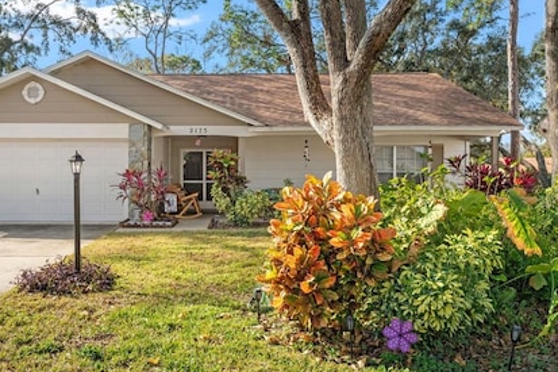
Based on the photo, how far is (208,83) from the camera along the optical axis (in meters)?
17.7

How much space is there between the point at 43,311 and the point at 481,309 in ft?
13.7

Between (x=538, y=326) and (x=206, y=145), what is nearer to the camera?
(x=538, y=326)

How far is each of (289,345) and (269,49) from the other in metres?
24.1

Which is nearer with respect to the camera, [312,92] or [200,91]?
[312,92]

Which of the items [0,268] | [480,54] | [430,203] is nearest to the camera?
[430,203]

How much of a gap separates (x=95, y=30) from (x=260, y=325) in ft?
94.6

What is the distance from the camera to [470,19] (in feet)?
88.4

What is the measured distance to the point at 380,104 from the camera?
15813 mm

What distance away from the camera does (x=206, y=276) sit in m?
6.83

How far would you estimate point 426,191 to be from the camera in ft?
18.6

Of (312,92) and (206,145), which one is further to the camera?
(206,145)

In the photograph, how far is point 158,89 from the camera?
14.3m

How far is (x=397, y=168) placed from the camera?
50.8ft

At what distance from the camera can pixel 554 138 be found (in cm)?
712

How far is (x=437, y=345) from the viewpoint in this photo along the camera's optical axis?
431 cm

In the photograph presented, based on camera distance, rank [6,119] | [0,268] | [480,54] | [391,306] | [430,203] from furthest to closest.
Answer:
[480,54] → [6,119] → [0,268] → [430,203] → [391,306]

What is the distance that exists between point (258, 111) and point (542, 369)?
11932 mm

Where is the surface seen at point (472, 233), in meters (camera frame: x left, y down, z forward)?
(-1.69, 0.42, 4.71)

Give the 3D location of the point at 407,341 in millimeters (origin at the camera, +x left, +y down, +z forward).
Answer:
(-992, 1217, 4121)

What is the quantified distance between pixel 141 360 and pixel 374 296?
1971 millimetres

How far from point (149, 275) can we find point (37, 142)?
7.67 m

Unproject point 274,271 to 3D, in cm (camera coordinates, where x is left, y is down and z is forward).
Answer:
(4, 73, 438)
